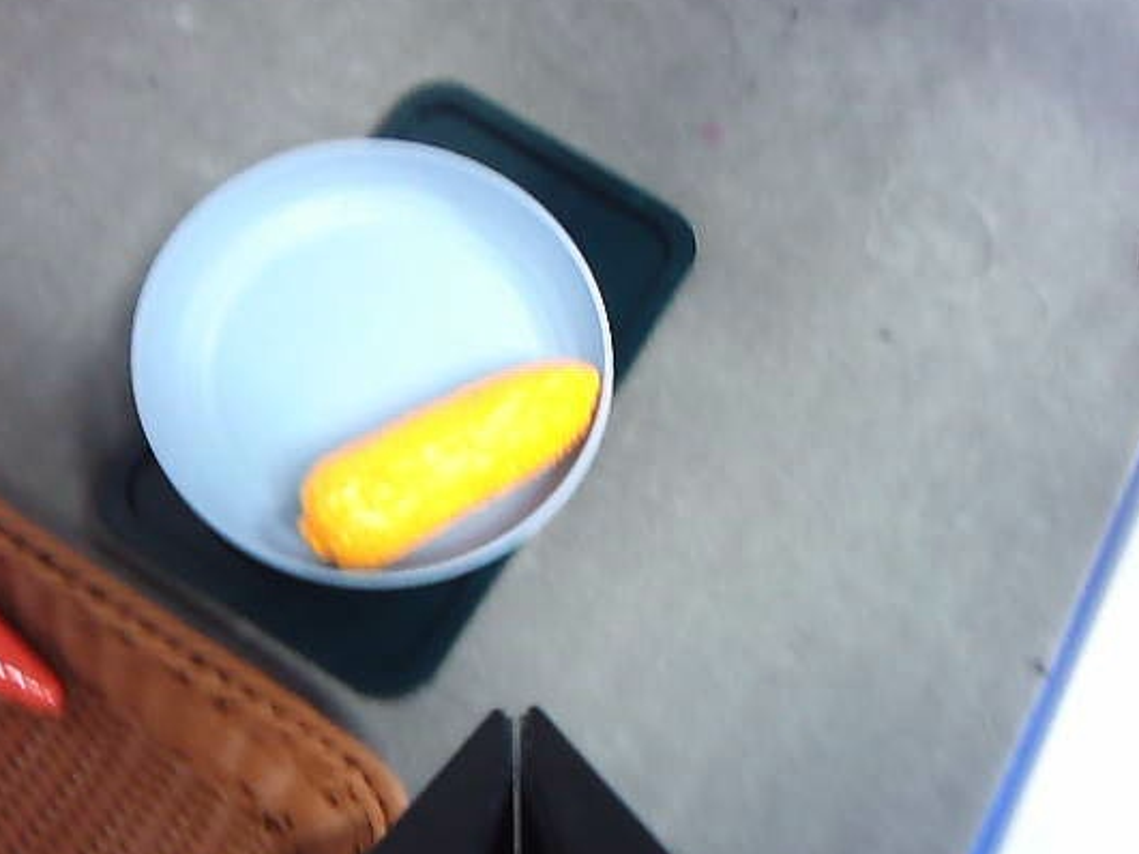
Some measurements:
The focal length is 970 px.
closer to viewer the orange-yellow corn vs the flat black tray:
The orange-yellow corn
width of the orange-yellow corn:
2 inches
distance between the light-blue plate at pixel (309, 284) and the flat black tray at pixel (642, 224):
6 inches
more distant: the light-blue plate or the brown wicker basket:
The light-blue plate
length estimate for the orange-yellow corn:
6 inches
